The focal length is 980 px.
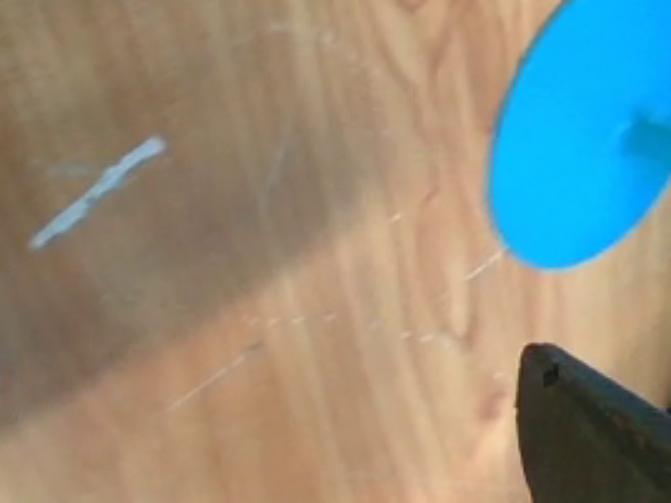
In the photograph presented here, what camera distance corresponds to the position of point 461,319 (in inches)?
8.94

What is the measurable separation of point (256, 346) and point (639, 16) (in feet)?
0.369

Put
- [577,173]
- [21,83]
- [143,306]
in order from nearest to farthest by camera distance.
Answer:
1. [21,83]
2. [143,306]
3. [577,173]

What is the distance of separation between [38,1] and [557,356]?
0.088 meters

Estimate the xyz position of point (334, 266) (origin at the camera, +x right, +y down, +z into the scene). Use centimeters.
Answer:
(0.0, 0.3, 19.2)

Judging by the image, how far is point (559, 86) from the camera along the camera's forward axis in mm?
211

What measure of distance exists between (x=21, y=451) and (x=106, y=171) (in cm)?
5.1

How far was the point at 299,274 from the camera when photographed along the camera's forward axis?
187mm

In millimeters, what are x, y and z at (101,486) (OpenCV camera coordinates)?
(-43, 43, 178)

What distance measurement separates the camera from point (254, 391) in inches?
7.60

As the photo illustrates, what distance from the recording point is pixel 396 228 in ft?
0.655

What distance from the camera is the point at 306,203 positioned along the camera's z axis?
0.181 m

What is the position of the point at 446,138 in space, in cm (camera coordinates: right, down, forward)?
(2.2, -2.3, 19.7)

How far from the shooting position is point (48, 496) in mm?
171

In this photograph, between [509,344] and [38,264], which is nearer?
[38,264]

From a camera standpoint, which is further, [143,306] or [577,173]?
[577,173]

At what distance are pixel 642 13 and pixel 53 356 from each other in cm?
14.7

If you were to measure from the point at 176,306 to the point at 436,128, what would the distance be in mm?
63

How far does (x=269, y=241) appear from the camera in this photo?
0.586ft

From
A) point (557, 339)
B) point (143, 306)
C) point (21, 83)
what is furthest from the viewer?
point (557, 339)

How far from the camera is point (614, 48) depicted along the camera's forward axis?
217mm

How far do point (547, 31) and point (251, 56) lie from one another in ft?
0.238

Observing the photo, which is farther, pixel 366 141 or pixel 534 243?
pixel 534 243
